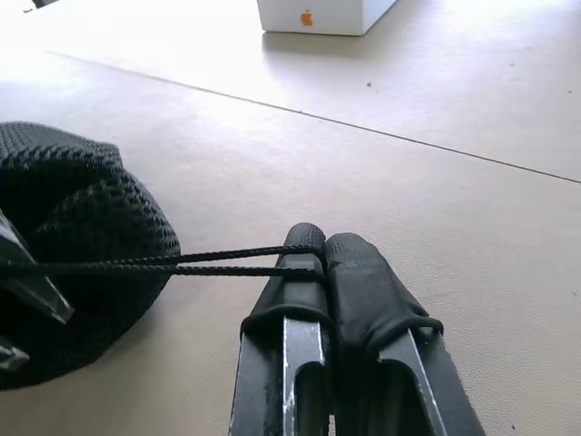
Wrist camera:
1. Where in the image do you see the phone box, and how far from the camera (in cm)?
[322, 14], 28.7 centimetres
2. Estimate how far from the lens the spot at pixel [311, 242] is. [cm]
Looking through the camera, the spot at pixel [311, 242] is about 7.9 centimetres away.
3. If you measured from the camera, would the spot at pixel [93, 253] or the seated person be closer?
I'd need a view that shows the seated person, and this one doesn't.
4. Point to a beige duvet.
This photo doesn't show any beige duvet.
